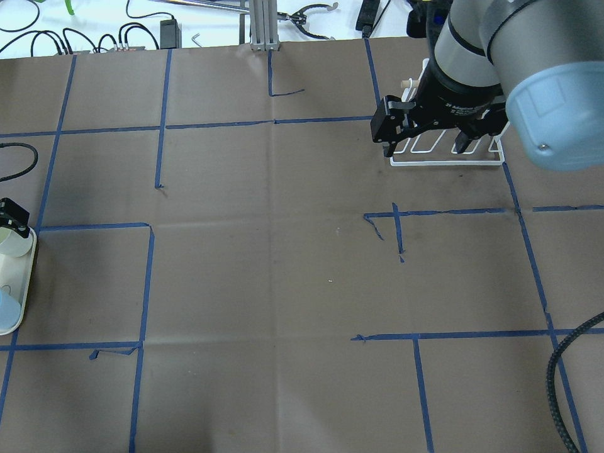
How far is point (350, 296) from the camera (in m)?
0.812
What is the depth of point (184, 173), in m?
0.943
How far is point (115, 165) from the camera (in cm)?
95.9
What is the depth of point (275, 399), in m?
0.744
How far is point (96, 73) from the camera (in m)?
1.081
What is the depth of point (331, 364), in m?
0.765
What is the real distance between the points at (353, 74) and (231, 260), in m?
0.532
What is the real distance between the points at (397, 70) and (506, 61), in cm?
78.7
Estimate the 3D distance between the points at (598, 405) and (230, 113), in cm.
87.4
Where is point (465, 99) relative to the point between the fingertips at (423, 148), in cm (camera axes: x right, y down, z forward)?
-1.6, -1.8, -15.7
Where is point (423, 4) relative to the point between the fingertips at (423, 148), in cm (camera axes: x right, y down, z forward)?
-4.3, -12.9, -11.9
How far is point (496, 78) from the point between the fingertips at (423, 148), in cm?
18.6
